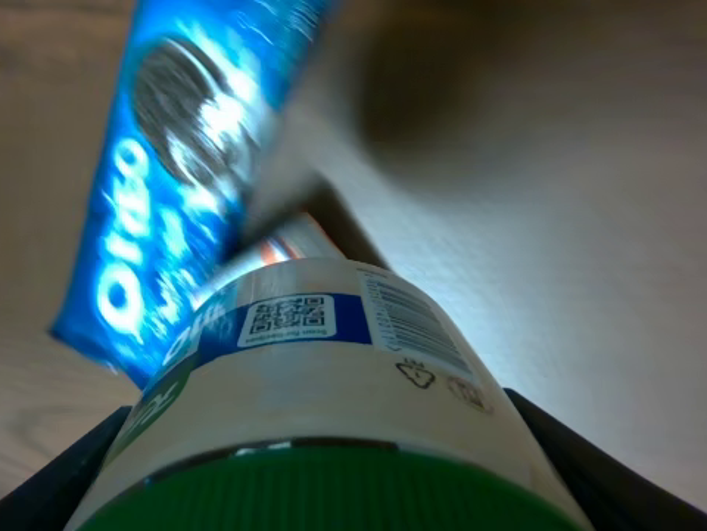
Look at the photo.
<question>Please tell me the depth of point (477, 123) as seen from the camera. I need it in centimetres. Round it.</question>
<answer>~15 centimetres</answer>
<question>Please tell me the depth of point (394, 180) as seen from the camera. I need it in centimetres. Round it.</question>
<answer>~17 centimetres</answer>
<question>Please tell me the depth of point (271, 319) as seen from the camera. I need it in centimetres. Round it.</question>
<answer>~7 centimetres</answer>
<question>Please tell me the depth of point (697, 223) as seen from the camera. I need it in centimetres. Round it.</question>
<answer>~15 centimetres</answer>
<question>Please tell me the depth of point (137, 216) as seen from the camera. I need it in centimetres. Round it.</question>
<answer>~18 centimetres</answer>
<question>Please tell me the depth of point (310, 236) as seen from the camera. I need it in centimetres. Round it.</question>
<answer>~17 centimetres</answer>
